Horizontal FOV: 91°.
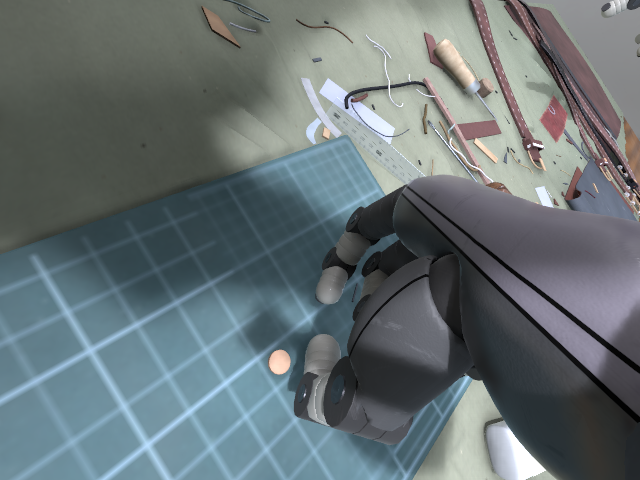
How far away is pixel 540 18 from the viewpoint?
2.465 feet

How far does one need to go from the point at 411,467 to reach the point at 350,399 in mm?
158

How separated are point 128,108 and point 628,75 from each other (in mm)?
1958

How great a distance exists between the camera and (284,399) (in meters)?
0.176

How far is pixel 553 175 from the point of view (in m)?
0.480

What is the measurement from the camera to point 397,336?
0.249 feet

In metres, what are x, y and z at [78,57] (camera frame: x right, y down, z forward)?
(-0.140, -0.106, 0.183)

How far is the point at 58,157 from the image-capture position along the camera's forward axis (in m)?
0.162

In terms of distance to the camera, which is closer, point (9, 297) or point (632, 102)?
point (9, 297)

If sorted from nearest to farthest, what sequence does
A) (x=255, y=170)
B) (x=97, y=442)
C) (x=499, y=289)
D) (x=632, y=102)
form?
(x=499, y=289) < (x=97, y=442) < (x=255, y=170) < (x=632, y=102)

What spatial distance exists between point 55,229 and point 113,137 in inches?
2.36

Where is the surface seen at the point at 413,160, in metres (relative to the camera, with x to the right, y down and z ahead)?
(0.092, -0.078, 0.312)

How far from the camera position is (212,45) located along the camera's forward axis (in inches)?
9.09

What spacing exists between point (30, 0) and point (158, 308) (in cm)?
19.1

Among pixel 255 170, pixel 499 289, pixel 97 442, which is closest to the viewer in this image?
pixel 499 289

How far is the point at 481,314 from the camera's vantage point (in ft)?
0.193

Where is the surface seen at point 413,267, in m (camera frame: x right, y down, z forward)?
(0.024, 0.007, 0.080)

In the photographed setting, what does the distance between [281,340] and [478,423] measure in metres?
0.178

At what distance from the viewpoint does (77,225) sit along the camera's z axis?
15.6 centimetres

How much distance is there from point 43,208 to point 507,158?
47.5cm

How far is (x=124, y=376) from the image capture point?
14.4 centimetres

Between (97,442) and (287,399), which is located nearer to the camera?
(97,442)
